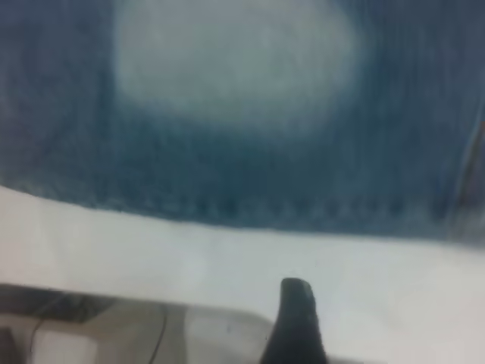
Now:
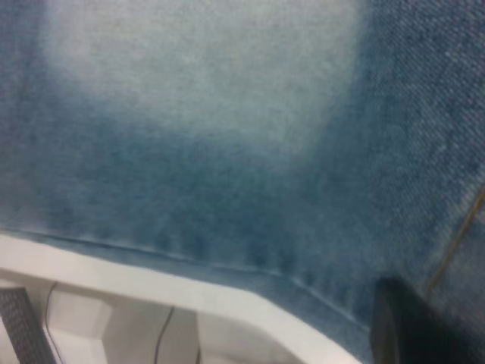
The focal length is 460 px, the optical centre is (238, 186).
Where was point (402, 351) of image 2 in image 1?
on the gripper
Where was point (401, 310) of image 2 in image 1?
on the gripper
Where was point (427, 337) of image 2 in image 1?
on the gripper
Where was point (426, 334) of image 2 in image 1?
on the gripper
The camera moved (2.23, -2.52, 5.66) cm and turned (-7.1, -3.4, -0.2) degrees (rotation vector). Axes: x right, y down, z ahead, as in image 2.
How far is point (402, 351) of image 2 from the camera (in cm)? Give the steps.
In image 1: it moves with the camera, so can't triangulate
Depth ~ 8.8 cm
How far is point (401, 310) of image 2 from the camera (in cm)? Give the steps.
In image 1: it moves with the camera, so can't triangulate
Depth ~ 10.4 cm
